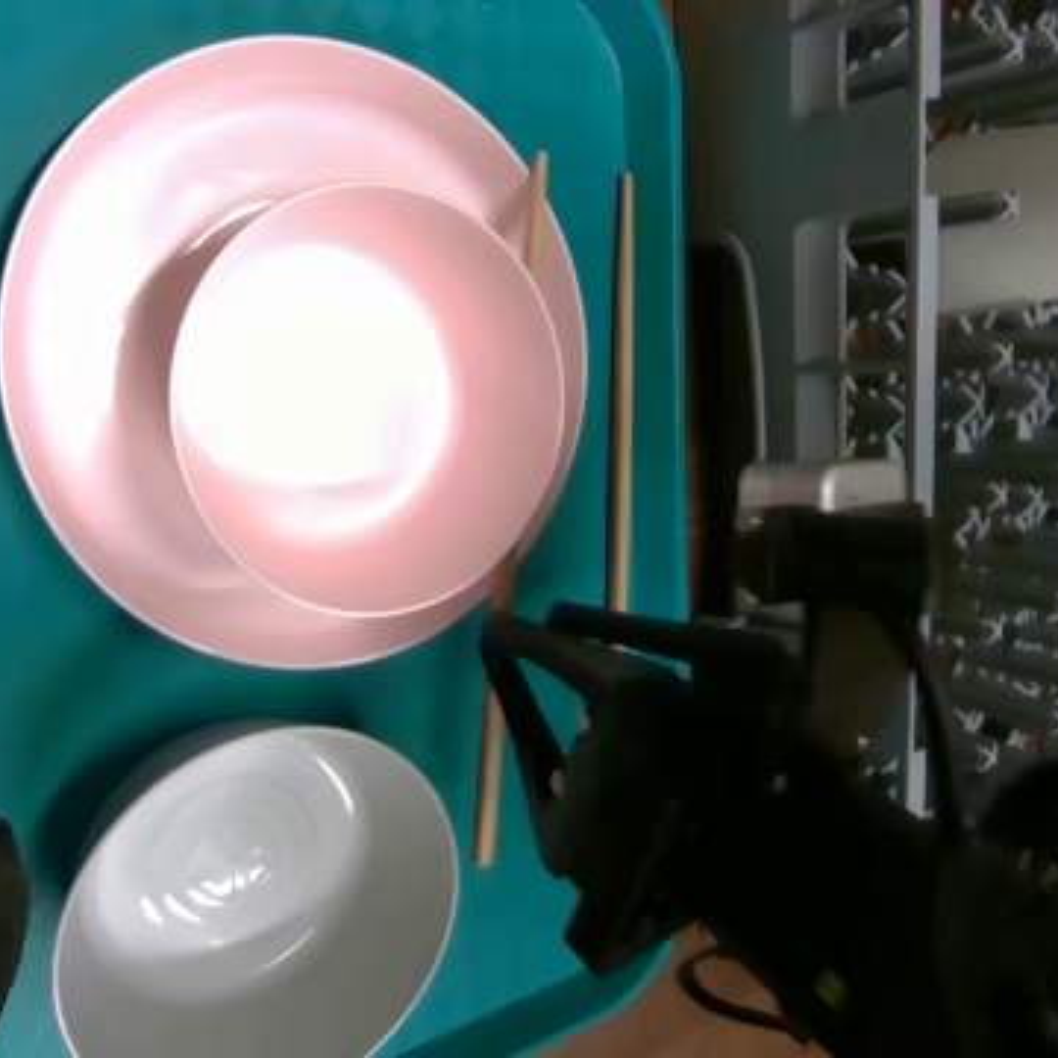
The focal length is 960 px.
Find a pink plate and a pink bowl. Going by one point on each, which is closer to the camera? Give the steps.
Pink plate: at (263, 119), depth ~ 28.0 cm
Pink bowl: at (368, 412), depth ~ 31.2 cm
Comparison: 28.0 < 31.2
Closer: pink plate
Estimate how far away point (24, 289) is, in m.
0.247
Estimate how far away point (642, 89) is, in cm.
35.1
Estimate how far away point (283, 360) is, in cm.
29.3
